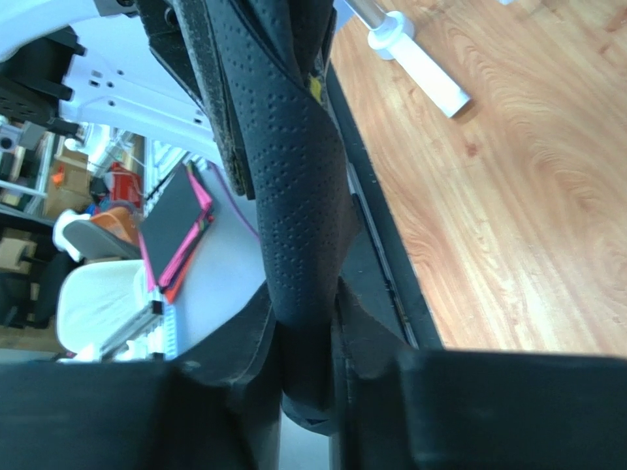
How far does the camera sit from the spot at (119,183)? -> approx. 3353 millimeters
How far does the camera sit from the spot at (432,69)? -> approx. 502 millimeters
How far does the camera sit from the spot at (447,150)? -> approx. 483 millimeters
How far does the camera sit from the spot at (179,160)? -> approx. 1007 millimeters
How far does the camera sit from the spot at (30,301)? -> approx. 3435 millimeters
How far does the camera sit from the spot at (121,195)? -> approx. 3261 millimeters
